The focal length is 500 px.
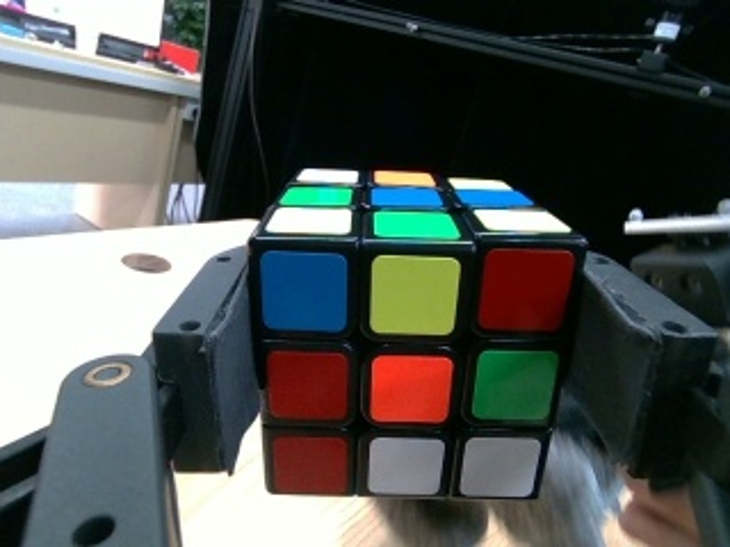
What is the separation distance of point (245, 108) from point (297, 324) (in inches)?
62.42

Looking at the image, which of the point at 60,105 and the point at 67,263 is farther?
the point at 60,105

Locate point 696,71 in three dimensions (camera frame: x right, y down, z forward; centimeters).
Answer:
(69.5, -42.4, 104.2)

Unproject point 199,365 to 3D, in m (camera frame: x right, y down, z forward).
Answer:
(-0.025, 0.014, 0.073)

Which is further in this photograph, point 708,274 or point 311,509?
point 311,509

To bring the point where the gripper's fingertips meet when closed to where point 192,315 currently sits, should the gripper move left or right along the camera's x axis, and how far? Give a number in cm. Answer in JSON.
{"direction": "left", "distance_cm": 3.5}

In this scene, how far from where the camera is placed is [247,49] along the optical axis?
4.827 feet

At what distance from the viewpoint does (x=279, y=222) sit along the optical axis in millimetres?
96

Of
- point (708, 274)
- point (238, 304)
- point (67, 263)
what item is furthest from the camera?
point (67, 263)

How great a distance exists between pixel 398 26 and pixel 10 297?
3.740 feet

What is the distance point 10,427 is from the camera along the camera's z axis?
0.261 m

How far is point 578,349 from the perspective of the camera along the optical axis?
0.094 metres

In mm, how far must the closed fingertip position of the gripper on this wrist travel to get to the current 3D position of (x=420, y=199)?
25

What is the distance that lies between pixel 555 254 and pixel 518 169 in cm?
126.5

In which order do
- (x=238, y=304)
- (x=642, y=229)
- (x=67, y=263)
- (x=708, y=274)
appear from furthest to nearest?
(x=67, y=263), (x=642, y=229), (x=708, y=274), (x=238, y=304)

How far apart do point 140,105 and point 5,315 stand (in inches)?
62.67

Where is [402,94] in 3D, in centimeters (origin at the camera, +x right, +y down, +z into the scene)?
(10.6, -50.7, 139.6)

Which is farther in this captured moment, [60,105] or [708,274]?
[60,105]

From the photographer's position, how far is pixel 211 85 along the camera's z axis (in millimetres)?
1595

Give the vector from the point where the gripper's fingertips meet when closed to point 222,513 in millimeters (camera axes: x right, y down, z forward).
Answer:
(-82, 119, 141)

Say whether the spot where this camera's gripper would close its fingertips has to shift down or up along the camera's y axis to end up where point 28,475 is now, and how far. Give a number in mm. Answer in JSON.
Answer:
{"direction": "down", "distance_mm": 22}

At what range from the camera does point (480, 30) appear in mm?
1247

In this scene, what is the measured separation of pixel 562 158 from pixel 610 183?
0.126 meters

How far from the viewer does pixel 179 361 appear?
0.073m

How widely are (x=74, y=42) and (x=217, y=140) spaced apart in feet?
1.999

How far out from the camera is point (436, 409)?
101 mm

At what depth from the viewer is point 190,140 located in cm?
190.9
